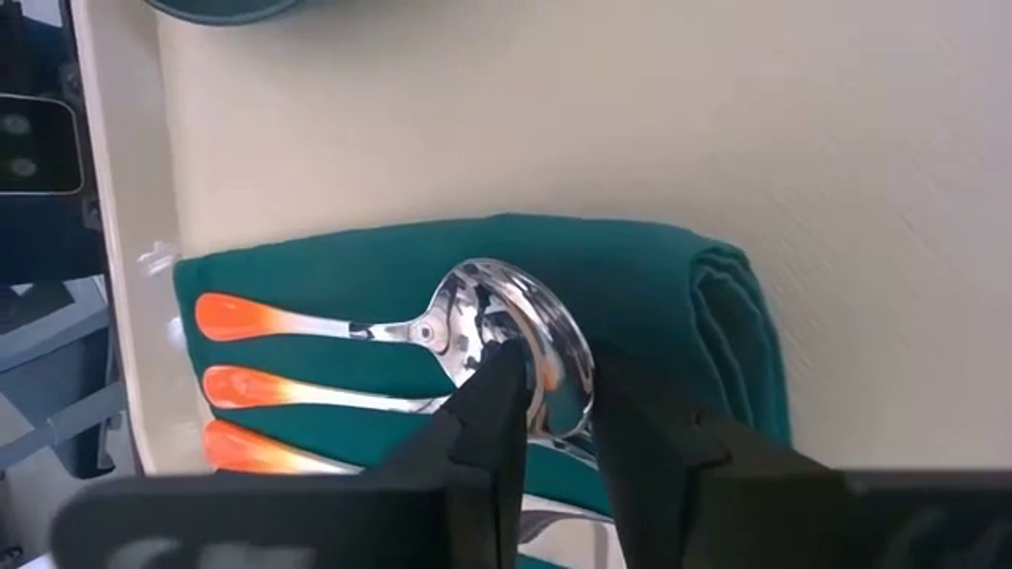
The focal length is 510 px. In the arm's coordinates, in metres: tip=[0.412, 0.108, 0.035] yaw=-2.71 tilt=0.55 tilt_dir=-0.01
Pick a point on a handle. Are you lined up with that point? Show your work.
Handle: at (241, 388)
Spot straight below the gripper: (606, 334)
Gap right in the image ≈ -0.139 m
Gap up in the image ≈ -0.035 m
Image right, in the arm's axes = (cos(yaw), sin(yaw)) = (cos(-2.71), sin(-2.71)) = (-0.908, -0.418)
Image up, in the arm's axes = (-sin(yaw), cos(yaw)) = (0.418, -0.908)
Move = gap right × image right + gap up × image up = -0.139 × (-0.908, -0.418) + (-0.035) × (0.418, -0.908) = (0.112, 0.090) m
Target = tip + move = (0.412, 0.108) + (0.112, 0.090) = (0.524, 0.198) m
Distance to move = √(0.112² + 0.090²) = 0.144 m
Lined up (within 0.02 m)? 0.144 ≥ 0.02, so no
